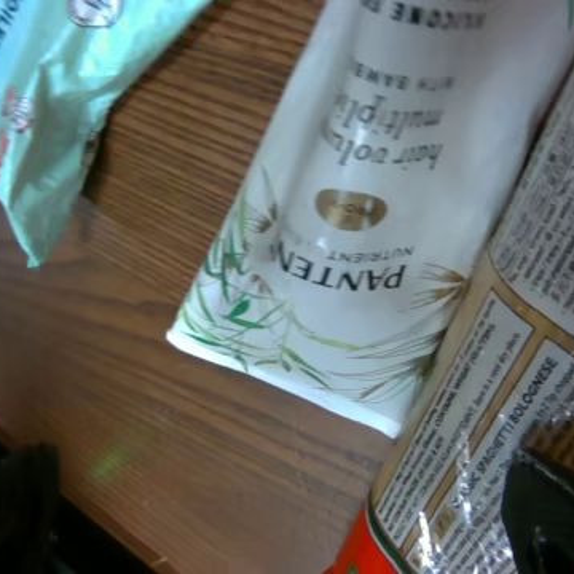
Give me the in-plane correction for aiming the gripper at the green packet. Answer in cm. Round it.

6 to the left and 7 up

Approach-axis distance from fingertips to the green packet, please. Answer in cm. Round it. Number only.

7

